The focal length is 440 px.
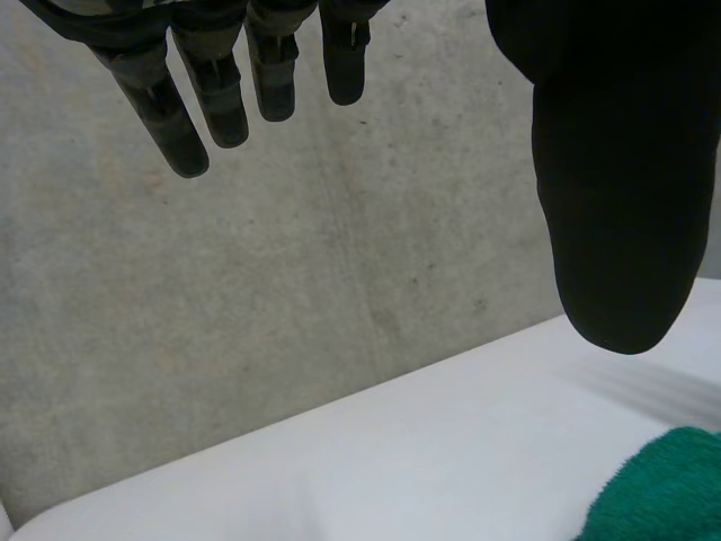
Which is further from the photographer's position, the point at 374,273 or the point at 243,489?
the point at 374,273

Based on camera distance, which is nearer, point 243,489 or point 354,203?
point 243,489

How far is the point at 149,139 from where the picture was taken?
624mm

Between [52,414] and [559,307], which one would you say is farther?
[559,307]

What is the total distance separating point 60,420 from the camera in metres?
0.62

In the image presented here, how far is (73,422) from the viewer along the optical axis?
2.068ft

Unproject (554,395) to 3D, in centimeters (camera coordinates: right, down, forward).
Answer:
(25.1, 15.7, 57.1)

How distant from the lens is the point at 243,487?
553mm

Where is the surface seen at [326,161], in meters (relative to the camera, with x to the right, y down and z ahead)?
(-0.056, -0.178, 0.699)

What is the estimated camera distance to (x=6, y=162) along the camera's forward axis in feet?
1.90

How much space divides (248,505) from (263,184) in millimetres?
439

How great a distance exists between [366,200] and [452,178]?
0.524 ft

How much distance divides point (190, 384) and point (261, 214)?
281 millimetres

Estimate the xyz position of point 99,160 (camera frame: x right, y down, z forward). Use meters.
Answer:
(-0.363, -0.158, 0.609)

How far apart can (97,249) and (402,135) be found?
494mm

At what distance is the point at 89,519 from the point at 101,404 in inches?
5.84

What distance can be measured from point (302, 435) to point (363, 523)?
0.742 feet

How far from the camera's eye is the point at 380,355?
29.78 inches

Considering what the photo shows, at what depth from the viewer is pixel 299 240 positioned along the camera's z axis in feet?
2.29

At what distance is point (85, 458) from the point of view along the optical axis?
63.9cm

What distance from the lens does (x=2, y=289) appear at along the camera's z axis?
1.938 feet
